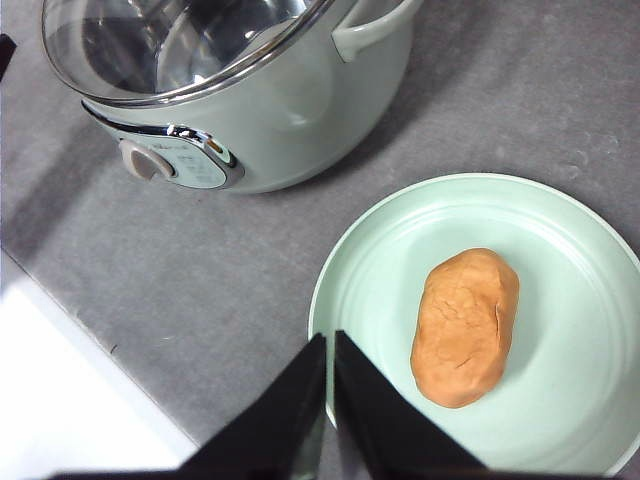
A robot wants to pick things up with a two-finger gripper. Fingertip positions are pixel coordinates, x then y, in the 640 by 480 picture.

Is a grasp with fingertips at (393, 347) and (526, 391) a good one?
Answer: Yes

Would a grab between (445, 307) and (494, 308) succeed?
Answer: No

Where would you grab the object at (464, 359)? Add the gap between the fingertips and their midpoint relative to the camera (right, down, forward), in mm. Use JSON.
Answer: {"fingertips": [[404, 311], [532, 343]], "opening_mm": 72, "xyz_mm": [79, 51, 263]}

